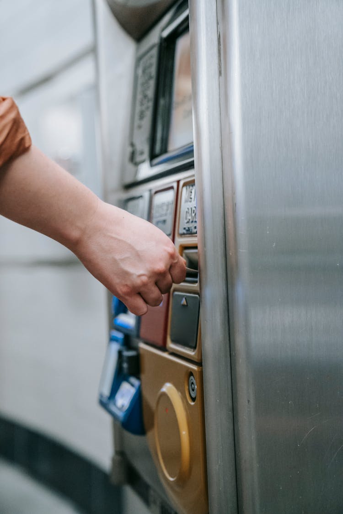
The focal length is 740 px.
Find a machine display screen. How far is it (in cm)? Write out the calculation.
Position in the image: (181, 97)
Endpoints: (179, 147), (185, 32)
Span in the image = √((185 - 179)² + (147 - 32)²) = 115 px
Real span ≈ 18.0 cm
Depth = focal length × real span / span in the image = 740 × 18.0 / 115 = 115.8 cm
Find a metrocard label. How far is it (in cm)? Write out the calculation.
Position in the image: (188, 211)
Endpoints: (187, 235), (189, 184)
Span in the image = √((189 - 187)² + (235 - 184)²) = 51 px
Real span ≈ 7.3 cm
Depth = focal length × real span / span in the image = 740 × 7.3 / 51 = 105.9 cm
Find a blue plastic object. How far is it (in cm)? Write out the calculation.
Position in the image: (120, 389)
Endpoints: (111, 330), (132, 433)
Span in the image = √((132 - 111)² + (433 - 330)²) = 105 px
Real span ≈ 17.6 cm
Depth = focal length × real span / span in the image = 740 × 17.6 / 105 = 124.0 cm
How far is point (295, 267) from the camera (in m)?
0.947
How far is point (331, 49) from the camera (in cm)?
96.5
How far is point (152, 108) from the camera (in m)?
1.207
